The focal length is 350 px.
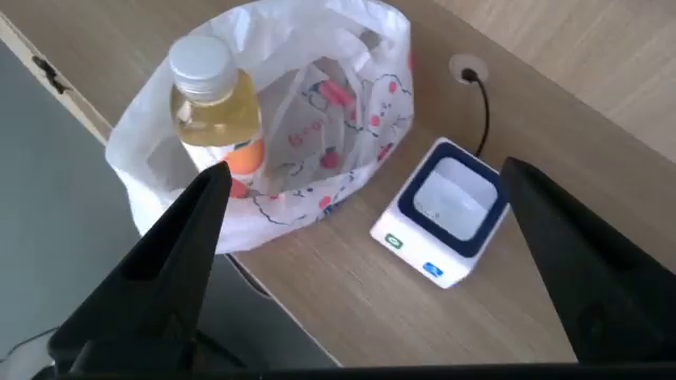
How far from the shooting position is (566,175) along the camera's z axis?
1.410ft

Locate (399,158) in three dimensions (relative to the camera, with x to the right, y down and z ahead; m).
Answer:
(0.075, -0.033, 0.404)

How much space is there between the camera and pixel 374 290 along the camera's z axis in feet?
1.106

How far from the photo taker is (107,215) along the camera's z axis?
102.7cm

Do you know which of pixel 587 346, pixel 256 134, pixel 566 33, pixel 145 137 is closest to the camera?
pixel 587 346

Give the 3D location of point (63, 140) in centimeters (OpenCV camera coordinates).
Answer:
(-89.7, -15.1, 112.0)

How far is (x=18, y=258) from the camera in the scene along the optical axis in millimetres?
946

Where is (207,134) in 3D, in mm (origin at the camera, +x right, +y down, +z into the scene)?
(-90, -37, 239)

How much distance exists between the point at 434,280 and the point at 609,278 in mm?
275

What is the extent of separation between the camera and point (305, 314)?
0.320m

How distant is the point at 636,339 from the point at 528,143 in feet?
1.423

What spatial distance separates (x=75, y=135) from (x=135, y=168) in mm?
1118

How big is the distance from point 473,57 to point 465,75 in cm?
4.7

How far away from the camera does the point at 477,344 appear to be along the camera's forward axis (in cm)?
32.8

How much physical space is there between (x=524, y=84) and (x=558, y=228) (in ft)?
1.581

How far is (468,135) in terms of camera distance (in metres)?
0.431

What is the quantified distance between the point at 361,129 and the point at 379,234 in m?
0.120

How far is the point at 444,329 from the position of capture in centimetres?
33.0

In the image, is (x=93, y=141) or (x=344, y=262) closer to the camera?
(x=344, y=262)

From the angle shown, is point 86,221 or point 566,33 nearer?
point 566,33

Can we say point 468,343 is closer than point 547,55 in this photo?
Yes

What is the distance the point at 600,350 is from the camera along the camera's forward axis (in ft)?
0.248

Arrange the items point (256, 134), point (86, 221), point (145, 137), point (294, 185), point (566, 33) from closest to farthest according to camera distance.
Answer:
point (256, 134), point (145, 137), point (294, 185), point (566, 33), point (86, 221)
